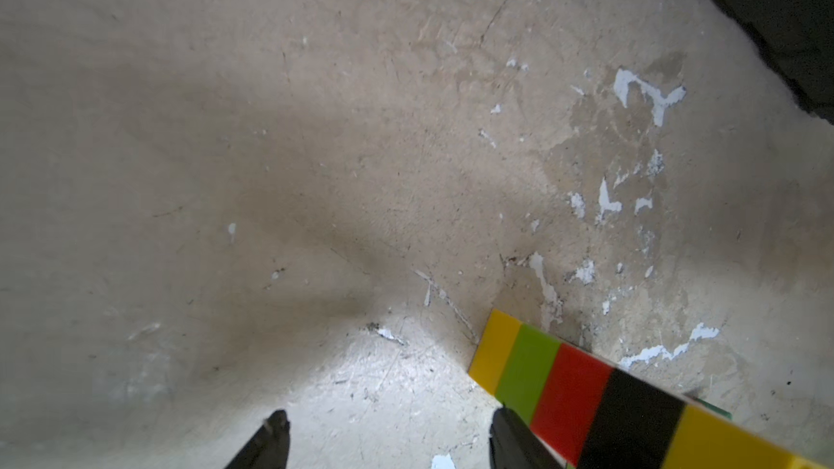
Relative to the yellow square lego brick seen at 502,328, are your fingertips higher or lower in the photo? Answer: Lower
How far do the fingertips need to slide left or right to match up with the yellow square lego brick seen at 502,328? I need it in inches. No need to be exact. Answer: right: 2
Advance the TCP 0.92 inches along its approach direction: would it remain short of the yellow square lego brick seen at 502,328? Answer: Yep
